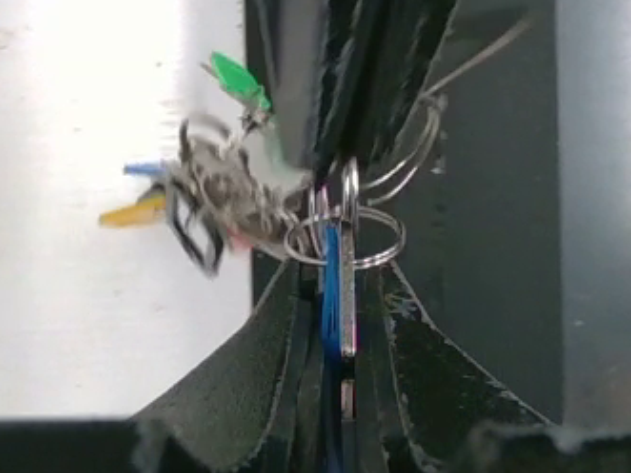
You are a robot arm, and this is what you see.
camera to the spot at pixel (178, 239) distance pls
Measure in centimetres.
=> 40.1cm
What's the distance from my viewpoint to the spot at pixel (426, 365) (centimetres)?
=> 9.4cm
How far apart, point to point, are the spot at pixel (426, 365) and the spot at pixel (69, 302) (centimetres)?
=> 32.6cm
Of the spot at pixel (288, 304) and the spot at pixel (530, 246), which one is farther from the camera?
=> the spot at pixel (530, 246)
I wonder if the spot at pixel (185, 395) is further away from the camera than the spot at pixel (136, 161). True or false?
=> false
Checking: how far is the spot at pixel (530, 246) from the spot at pixel (136, 161) (centimetres)?
=> 20.7cm
In this picture, how far from the camera is the spot at pixel (69, 302) (centimetres)?
=> 39.4cm
